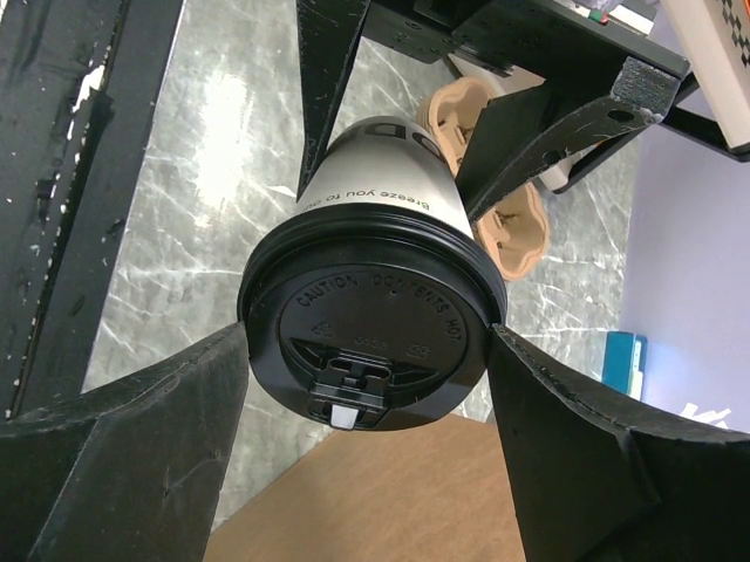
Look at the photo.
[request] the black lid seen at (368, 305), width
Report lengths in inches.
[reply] 3.0 in.
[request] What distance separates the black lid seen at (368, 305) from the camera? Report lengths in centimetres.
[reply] 13.2 cm.
